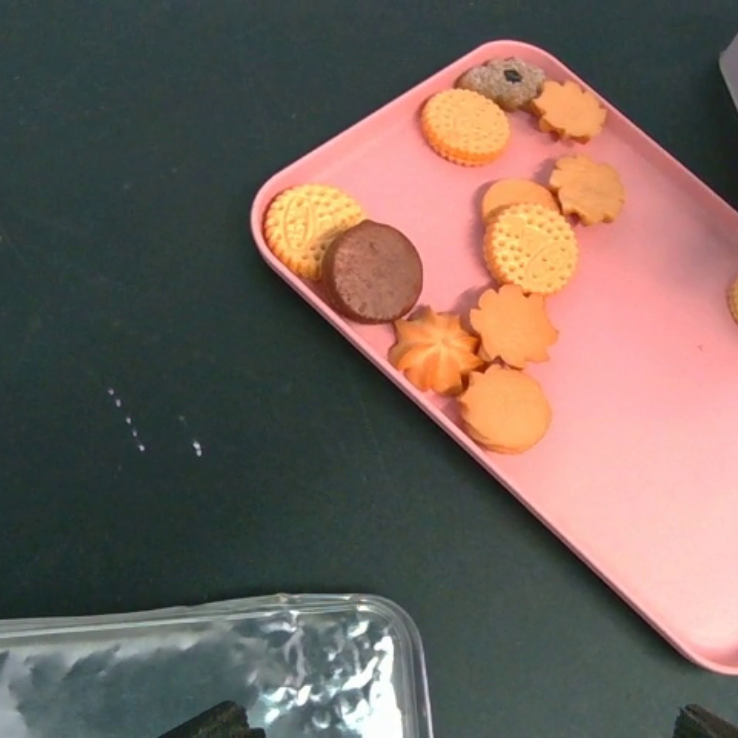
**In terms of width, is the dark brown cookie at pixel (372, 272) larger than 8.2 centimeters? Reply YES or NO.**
NO.

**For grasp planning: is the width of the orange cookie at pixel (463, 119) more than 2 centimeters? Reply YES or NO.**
YES.

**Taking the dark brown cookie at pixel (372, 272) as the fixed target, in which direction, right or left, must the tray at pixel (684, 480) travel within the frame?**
left

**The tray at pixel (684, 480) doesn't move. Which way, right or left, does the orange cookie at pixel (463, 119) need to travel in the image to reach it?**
right

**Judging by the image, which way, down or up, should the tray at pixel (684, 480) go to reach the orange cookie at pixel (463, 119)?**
up

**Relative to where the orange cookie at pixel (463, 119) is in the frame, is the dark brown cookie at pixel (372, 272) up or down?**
down

